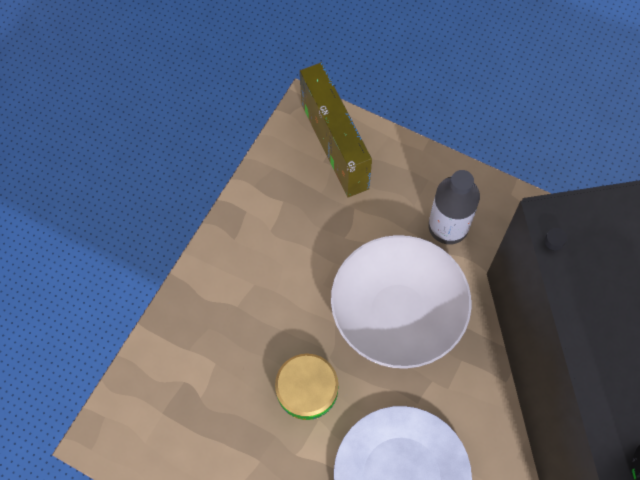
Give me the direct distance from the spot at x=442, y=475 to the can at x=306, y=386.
Around 21.3 centimeters.
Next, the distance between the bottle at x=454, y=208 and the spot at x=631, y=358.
It's about 32.2 centimeters.
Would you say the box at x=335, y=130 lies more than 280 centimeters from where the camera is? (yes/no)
No
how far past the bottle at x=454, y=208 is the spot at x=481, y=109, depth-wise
I'd say 104.8 centimeters.
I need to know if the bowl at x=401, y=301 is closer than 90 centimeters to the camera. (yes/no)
No
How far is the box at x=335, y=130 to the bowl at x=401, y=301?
It comes to 26.2 centimeters.
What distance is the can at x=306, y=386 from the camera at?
114.6 centimeters, roughly.
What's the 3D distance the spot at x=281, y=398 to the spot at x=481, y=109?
Roughly 128.9 centimeters.
